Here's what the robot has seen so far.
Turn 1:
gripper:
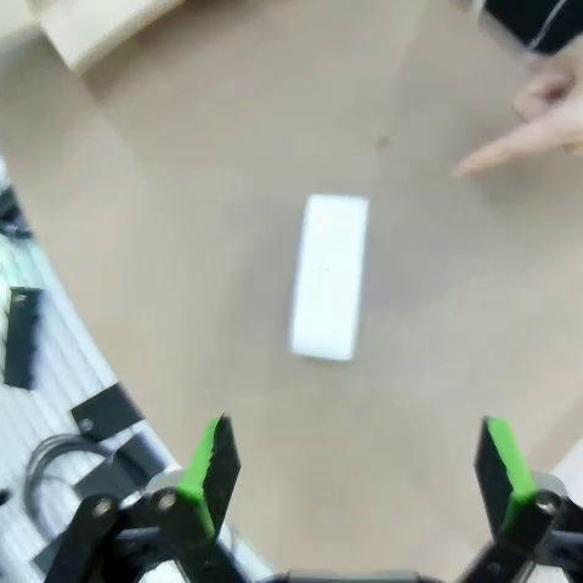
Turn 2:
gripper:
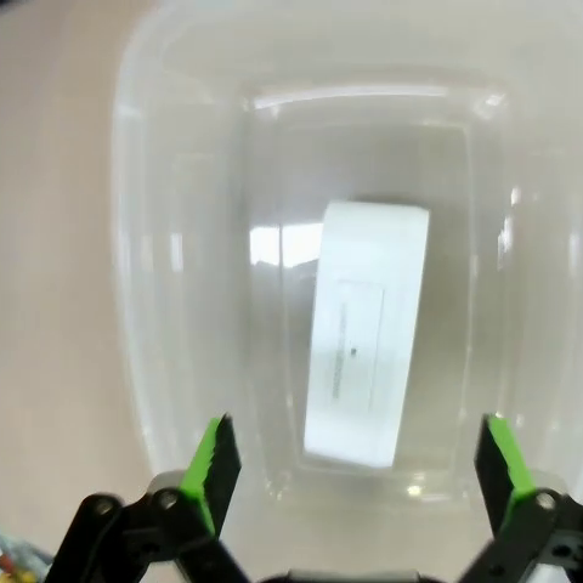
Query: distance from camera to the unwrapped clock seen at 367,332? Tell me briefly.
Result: 203 mm, roughly.
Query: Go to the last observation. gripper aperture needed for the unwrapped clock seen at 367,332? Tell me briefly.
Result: 48 mm wide.
